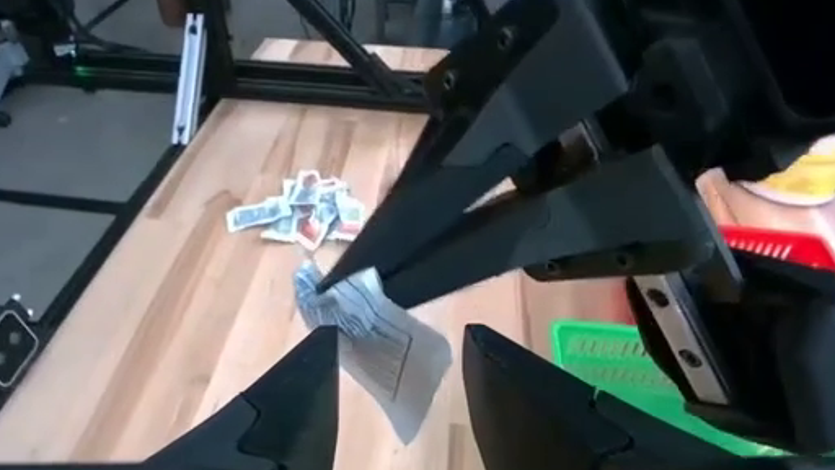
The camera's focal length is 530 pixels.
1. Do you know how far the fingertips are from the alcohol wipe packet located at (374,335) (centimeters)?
That's about 0.9 cm.
